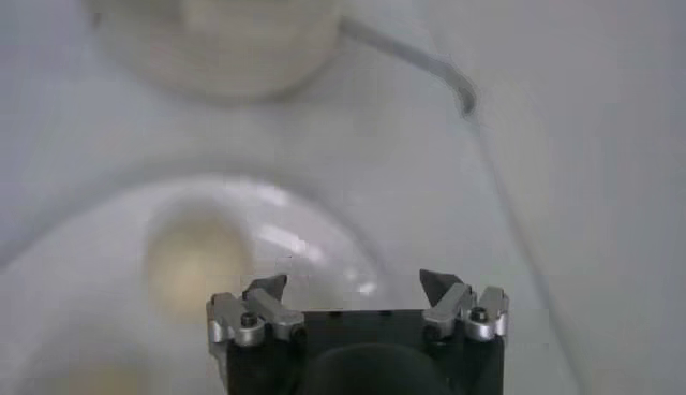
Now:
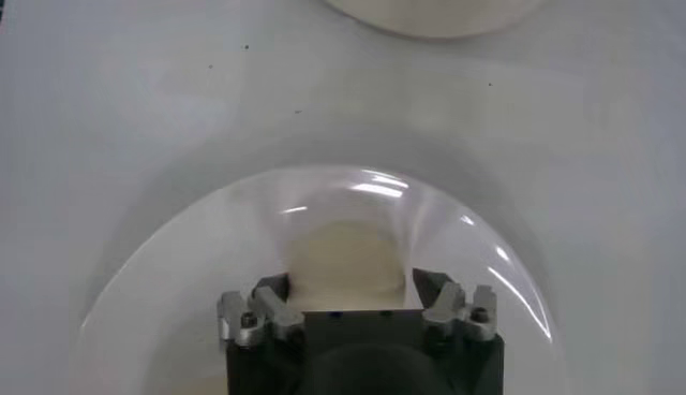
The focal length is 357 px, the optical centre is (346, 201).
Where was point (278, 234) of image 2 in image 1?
[145, 236]
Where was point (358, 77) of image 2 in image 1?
[200, 125]
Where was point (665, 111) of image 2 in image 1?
[419, 121]
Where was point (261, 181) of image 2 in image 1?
[125, 196]
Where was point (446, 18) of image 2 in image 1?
[258, 82]
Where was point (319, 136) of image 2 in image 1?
[175, 167]
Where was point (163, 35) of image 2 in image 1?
[33, 113]
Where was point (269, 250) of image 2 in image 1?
[139, 250]
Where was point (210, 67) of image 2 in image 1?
[77, 130]
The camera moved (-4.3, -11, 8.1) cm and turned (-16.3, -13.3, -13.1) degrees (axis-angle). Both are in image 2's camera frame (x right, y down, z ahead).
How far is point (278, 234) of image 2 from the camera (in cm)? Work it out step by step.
Match in image 1: (145, 236)
Lens distortion: small
With the camera's turn undone = (145, 236) rotated by (16.3, 13.3, 13.1) degrees = (248, 101)
Disparity in y = 101 - 234 = -133 px
Pixels from centre = 101 - 201 = -100 px
Depth = (focal length * move down - pixels from centre * move ahead) / disparity = (357 * (-11) - (-100) * 8.1) / (-133) = (-3927 - (-810)) / (-133) = -3117 / (-133) = 23.4 cm
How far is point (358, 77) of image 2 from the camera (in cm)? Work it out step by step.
Match in image 1: (200, 125)
Lens distortion: small
With the camera's turn undone = (200, 125) rotated by (16.3, 13.3, 13.1) degrees = (312, -7)
Disparity in y = -7 - 77 = -84 px
Pixels from centre = -7 - 201 = -208 px
Depth = (focal length * move down - pixels from centre * move ahead) / disparity = (357 * (-11) - (-208) * 8.1) / (-84) = (-3927 - (-1684.8)) / (-84) = -2242.2 / (-84) = 26.7 cm
